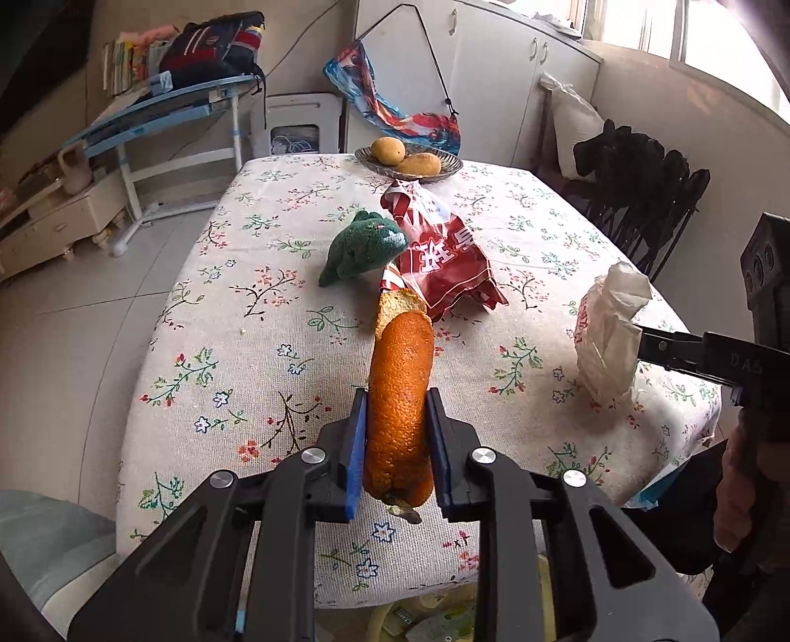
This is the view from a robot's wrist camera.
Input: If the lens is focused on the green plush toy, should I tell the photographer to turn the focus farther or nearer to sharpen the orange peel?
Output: nearer
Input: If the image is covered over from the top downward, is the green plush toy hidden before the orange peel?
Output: yes
